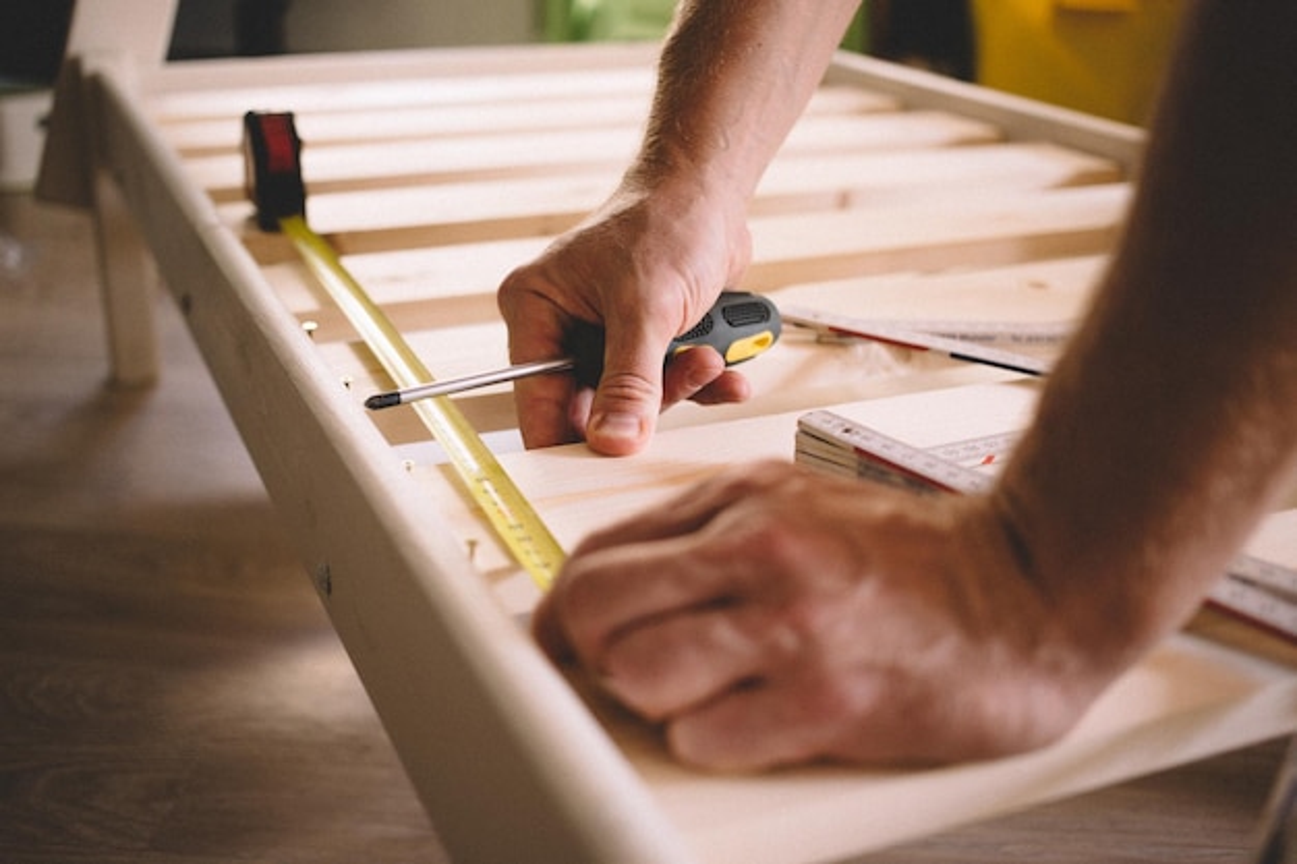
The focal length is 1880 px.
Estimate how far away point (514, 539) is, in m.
0.772
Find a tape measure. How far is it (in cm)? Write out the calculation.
Position in the image: (388, 344)
Endpoints: (243, 125), (550, 581)
Size in the image = √((550 − 243)² + (581 − 125)²) = 550 px
Actual size ≈ 28.2 cm
Depth = focal length × actual size ÷ size in the image = 1880 × 28.2 ÷ 550 = 96.4 cm
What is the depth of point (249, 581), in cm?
135.7
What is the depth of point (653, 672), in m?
0.641
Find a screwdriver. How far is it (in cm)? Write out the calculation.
Position in the image: (585, 349)
Endpoints: (365, 402), (775, 315)
Size in the image = √((775 − 365)² + (402 − 315)²) = 419 px
Actual size ≈ 20.6 cm
Depth = focal length × actual size ÷ size in the image = 1880 × 20.6 ÷ 419 = 92.4 cm
